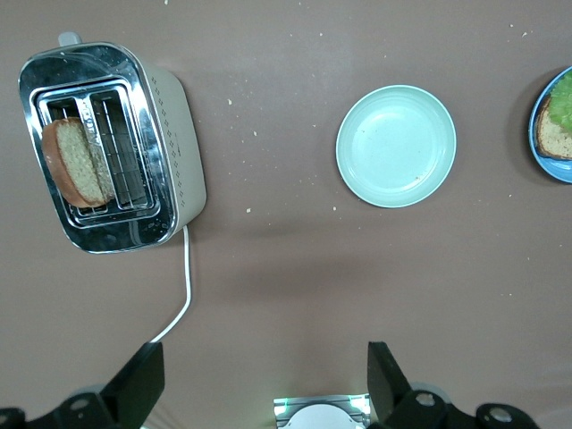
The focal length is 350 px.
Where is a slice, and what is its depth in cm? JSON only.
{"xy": [74, 160], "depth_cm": 38.8}
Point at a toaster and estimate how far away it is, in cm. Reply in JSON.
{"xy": [130, 103], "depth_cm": 39.9}
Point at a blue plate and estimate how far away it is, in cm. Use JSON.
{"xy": [396, 147], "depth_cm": 58.3}
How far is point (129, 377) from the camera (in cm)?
11.9
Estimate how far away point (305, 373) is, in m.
0.690
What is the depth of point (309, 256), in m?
0.633
